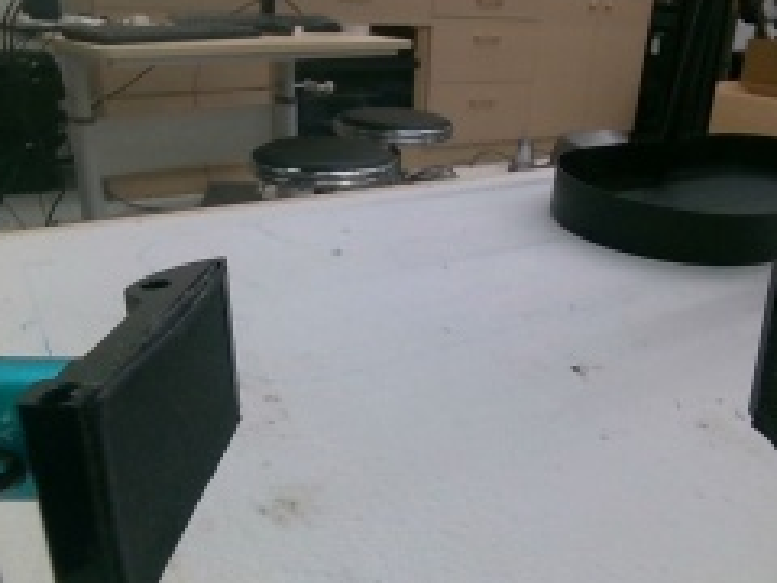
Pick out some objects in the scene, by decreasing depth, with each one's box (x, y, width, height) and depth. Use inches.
- black keyboard: [172, 13, 168, 23], 68.3 in
- wooden desk: [49, 32, 362, 188], 65.9 in
- round stool: [253, 136, 148, 62], 56.6 in
- black keyboard: [58, 19, 204, 26], 54.1 in

